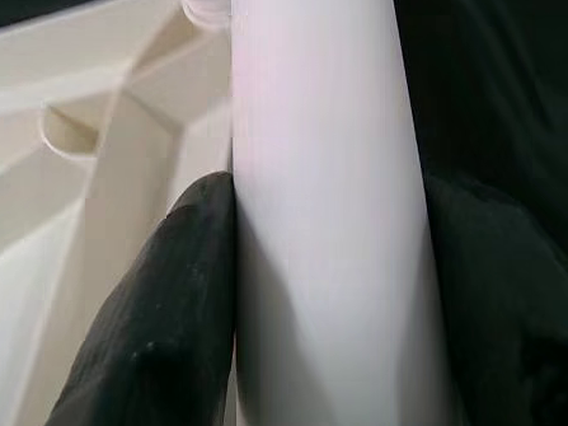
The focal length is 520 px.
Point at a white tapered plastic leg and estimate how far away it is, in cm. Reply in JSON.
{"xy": [343, 380], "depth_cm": 6.8}
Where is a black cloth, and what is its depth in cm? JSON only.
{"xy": [165, 298], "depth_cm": 6.1}
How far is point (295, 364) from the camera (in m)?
0.070
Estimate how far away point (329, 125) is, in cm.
8.1
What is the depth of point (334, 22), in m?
0.091
